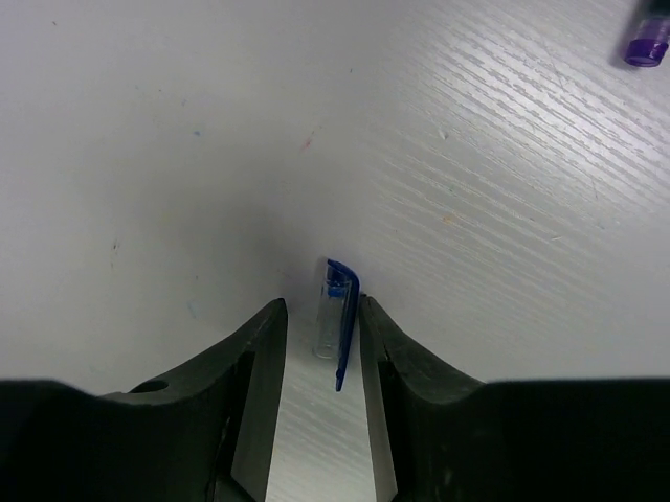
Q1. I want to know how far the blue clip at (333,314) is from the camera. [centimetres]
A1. 15.1

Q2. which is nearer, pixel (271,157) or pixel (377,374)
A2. pixel (377,374)

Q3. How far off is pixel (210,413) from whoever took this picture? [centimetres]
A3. 6.0

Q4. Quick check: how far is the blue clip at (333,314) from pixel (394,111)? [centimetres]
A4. 7.3

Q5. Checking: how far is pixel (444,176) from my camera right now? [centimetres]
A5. 13.5

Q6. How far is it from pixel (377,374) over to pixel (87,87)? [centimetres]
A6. 13.4

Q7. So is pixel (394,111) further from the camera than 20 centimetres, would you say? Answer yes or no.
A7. No.

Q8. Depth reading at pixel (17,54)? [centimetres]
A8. 13.6

